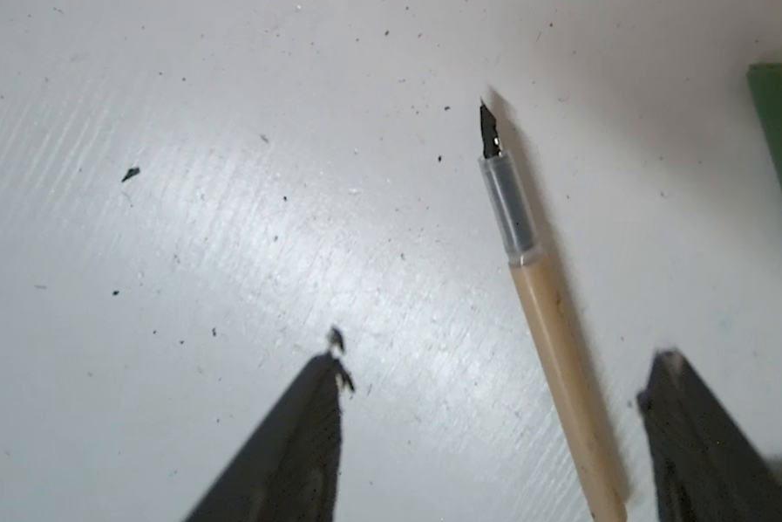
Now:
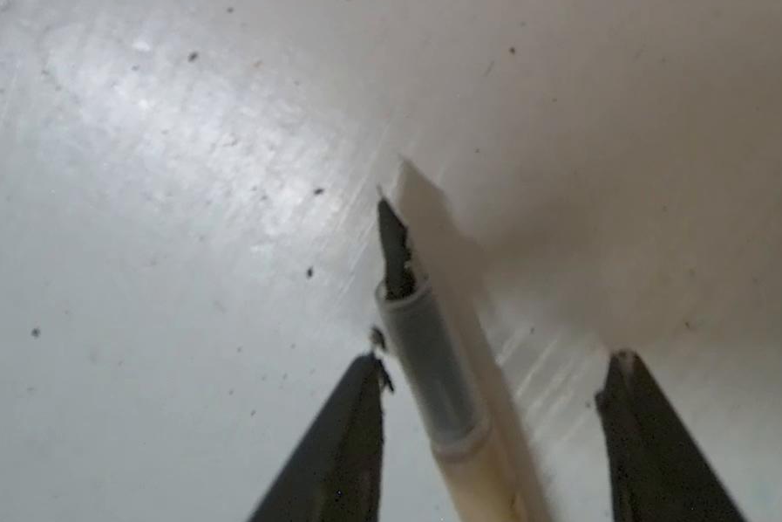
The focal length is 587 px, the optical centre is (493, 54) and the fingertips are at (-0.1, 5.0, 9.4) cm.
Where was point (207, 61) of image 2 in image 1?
[393, 35]
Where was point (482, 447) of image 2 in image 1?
[536, 261]
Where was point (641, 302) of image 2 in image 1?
[632, 178]
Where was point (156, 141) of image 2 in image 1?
[363, 80]
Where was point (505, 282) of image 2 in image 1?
[551, 165]
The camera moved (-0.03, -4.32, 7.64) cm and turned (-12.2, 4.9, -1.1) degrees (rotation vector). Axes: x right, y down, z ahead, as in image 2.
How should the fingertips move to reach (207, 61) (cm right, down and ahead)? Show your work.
Same point in image 1: (393, 35)
Lens distortion: small
Corrected for the turn = (393, 35) rotated by (12.2, -4.9, 1.1) degrees = (338, -97)
Disparity in y = -97 - 61 = -158 px
Pixels from centre = -97 - 54 = -151 px
Depth = (focal length × move down - pixels from centre × move ahead) / disparity = (587 × (-4.32) - (-151) × 7.64) / (-158) = (-2535.84 - (-1153.64)) / (-158) = -1382.2 / (-158) = 8.7 cm
Right of the camera = (x - centre x) × depth / focal length = (207 - 493) × 8.7 / 587 = -4.2 cm
Down from the camera = (y - centre y) × depth / focal length = (61 - 54) × 8.7 / 587 = 0.1 cm
Offset = (right, down, depth) - fingertips = (-4.2, 0.1, 8.7) - (-0.1, 5.0, 9.4) = (-4.1, -4.9, -0.7) cm
Would the fingertips close on that exact spot? no
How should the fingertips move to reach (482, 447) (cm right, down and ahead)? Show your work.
Same point in image 1: (536, 261)
Lens distortion: small
Corrected for the turn = (536, 261) rotated by (12.2, -4.9, 1.1) degrees = (482, 128)
Disparity in y = 128 - 447 = -319 px
Pixels from centre = 128 - 54 = 74 px
Depth = (focal length × move down - pixels from centre × move ahead) / disparity = (587 × (-4.32) - 74 × 7.64) / (-319) = (-2535.84 - 565.36) / (-319) = -3101.2 / (-319) = 9.7 cm
Right of the camera ≈ -0.2 cm
Down from the camera ≈ 6.1 cm
Offset = (right, down, depth) - fingertips = (-0.2, 6.1, 9.7) - (-0.1, 5.0, 9.4) = (-0.1, 1.1, 0.3) cm
Would the fingertips close on that exact spot? maybe
